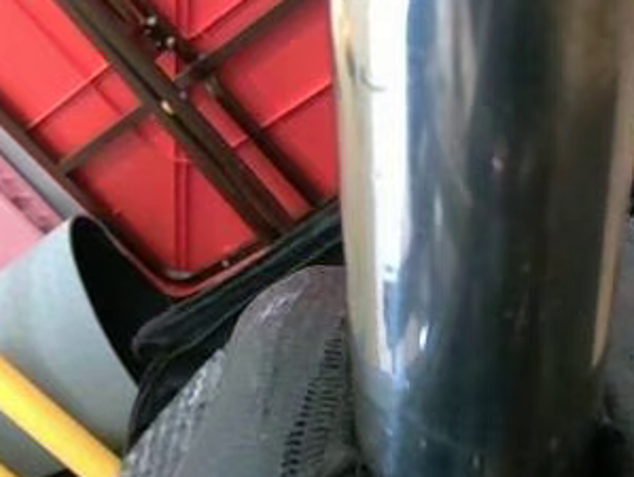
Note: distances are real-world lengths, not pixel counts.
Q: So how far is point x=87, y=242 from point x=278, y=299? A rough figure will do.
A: It comes to 1.03 meters.
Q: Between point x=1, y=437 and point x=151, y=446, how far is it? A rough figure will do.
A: I'd say 0.45 meters.
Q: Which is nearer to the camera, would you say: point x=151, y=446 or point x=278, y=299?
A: Going with point x=278, y=299.
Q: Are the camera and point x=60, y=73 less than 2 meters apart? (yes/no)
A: Yes
